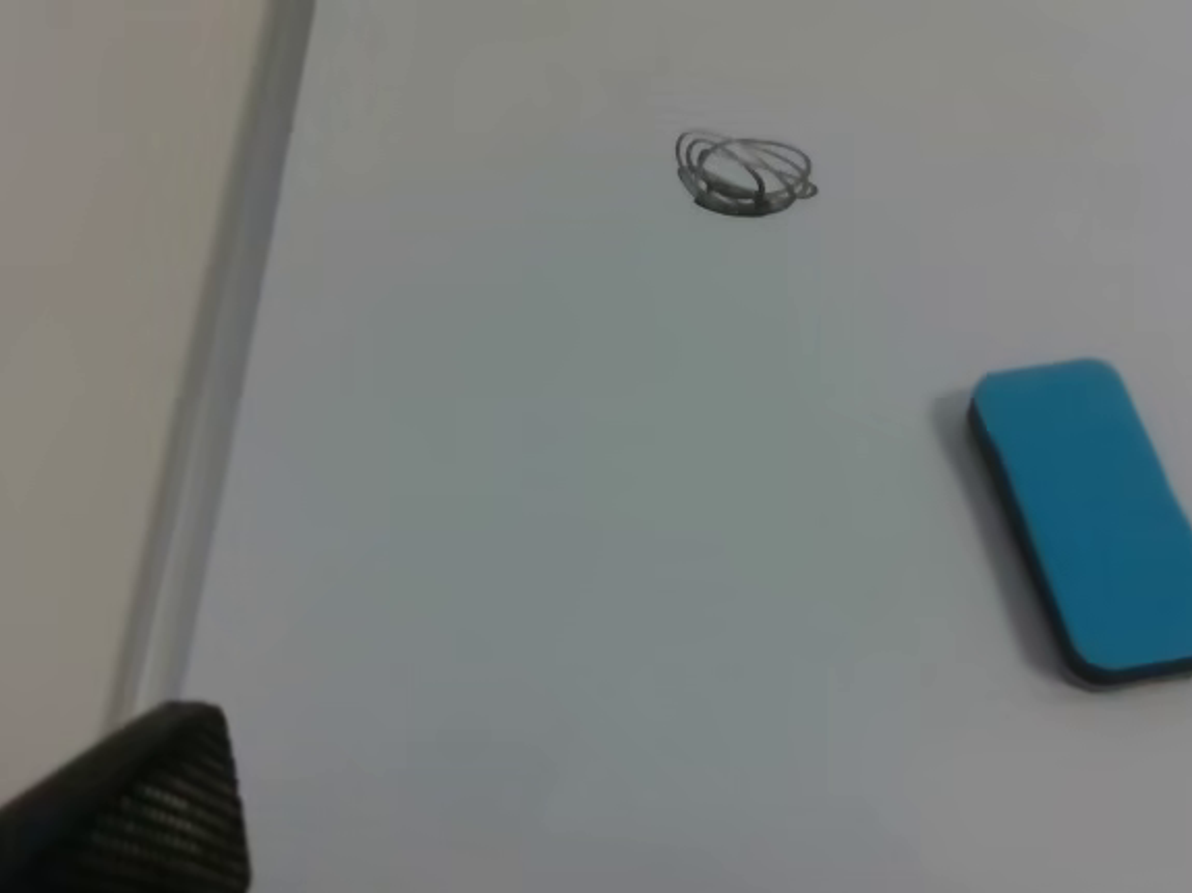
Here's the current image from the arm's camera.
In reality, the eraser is 59 mm wide.
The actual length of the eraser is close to 130 mm.
